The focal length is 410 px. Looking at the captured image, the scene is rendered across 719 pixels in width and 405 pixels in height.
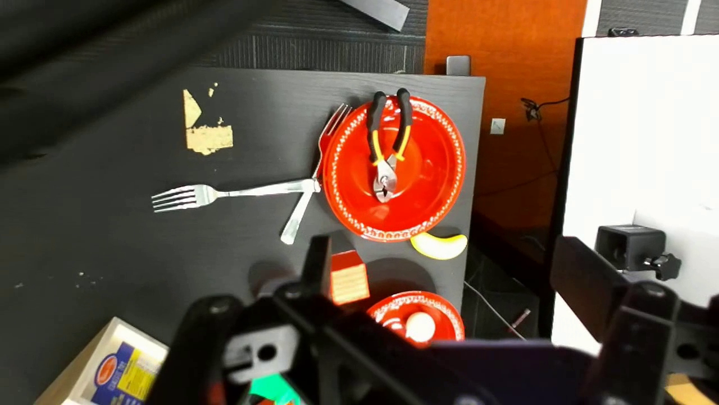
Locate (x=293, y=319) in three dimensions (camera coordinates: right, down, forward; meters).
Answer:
(-0.018, 0.029, 0.104)

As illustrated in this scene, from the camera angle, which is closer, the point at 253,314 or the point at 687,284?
the point at 253,314

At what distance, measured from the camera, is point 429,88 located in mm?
524

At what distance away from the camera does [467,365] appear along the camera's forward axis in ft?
0.29

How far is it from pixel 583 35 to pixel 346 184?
54.18 inches

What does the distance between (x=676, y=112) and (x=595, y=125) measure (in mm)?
166

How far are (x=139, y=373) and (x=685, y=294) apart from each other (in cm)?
85.3

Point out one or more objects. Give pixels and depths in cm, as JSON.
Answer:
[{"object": "red bowl", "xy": [432, 163], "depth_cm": 53.6}, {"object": "silvery fork", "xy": [205, 194], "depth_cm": 48.6}, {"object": "black counter", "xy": [269, 129], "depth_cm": 48.8}]

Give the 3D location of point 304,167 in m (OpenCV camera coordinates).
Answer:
(-0.072, -0.045, 0.511)

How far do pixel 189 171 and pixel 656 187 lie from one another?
2.686ft

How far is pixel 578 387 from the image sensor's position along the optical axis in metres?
0.08

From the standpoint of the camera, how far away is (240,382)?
0.11 m

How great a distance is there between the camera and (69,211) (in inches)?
18.07

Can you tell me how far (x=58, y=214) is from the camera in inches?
17.99

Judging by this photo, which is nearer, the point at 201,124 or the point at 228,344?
the point at 228,344

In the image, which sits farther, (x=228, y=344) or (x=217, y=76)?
(x=217, y=76)

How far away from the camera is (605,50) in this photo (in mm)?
697

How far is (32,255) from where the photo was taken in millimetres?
462
